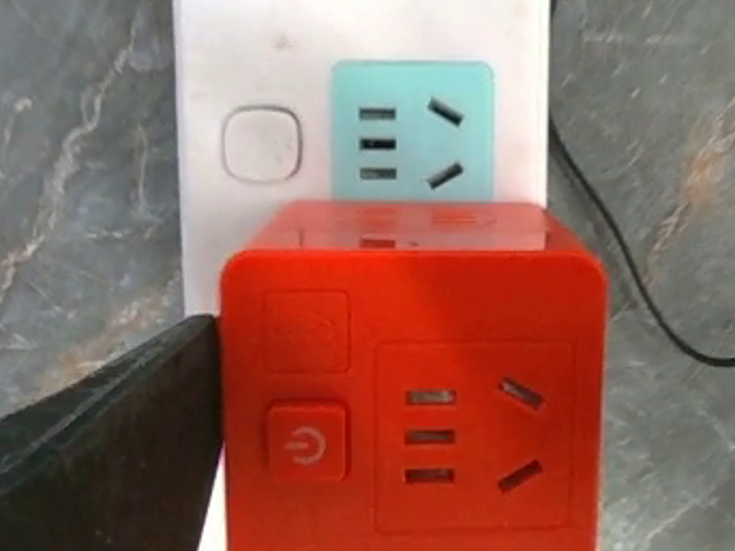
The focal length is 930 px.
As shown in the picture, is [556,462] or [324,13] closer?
[556,462]

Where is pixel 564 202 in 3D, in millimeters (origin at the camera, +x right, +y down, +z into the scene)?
(49, -18, 224)

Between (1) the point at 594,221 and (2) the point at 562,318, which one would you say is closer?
(2) the point at 562,318

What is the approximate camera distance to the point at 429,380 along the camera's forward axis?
0.457ft

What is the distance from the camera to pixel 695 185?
0.22 m

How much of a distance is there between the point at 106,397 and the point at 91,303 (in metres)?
0.13

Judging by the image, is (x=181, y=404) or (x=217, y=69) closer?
(x=181, y=404)

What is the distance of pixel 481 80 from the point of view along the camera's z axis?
7.61 inches

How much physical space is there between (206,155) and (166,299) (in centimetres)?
5.2

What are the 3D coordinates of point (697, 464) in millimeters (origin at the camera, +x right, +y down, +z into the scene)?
(86, 49, 235)

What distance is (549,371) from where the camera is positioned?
138 millimetres

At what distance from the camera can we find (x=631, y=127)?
22.0 cm

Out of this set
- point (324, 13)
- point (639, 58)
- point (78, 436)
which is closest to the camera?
point (78, 436)

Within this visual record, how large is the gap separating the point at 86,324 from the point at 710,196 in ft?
0.52

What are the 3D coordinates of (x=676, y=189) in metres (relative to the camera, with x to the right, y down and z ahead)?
(0.077, -0.021, 0.221)

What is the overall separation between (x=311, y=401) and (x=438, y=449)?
0.79 inches

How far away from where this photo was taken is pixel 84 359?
243 millimetres

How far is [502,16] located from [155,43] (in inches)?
3.38

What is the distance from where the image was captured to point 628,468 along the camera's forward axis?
23.6 cm

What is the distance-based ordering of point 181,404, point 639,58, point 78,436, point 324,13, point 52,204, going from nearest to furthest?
point 78,436 → point 181,404 → point 324,13 → point 639,58 → point 52,204

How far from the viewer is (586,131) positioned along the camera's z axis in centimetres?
22.1

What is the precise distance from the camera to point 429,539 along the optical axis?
0.471 ft

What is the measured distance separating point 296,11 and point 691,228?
0.356 feet
